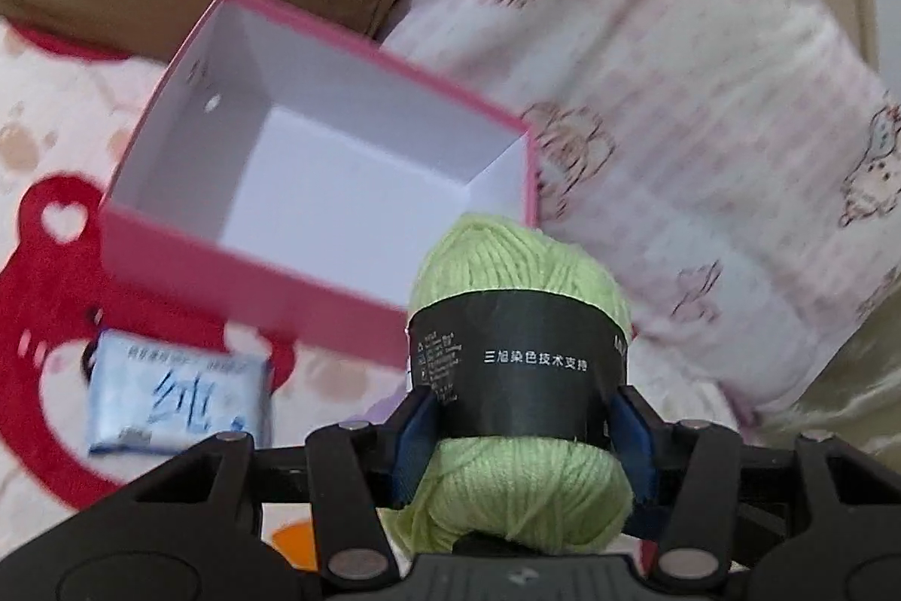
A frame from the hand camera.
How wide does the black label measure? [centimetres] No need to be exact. Maybe 4 cm.
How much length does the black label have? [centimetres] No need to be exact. It comes to about 6 cm.
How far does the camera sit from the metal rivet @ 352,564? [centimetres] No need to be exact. 6 cm from the camera.
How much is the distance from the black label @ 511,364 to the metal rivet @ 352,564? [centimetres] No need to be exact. roughly 7 cm
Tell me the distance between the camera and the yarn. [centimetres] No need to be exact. The camera is 12 cm from the yarn.
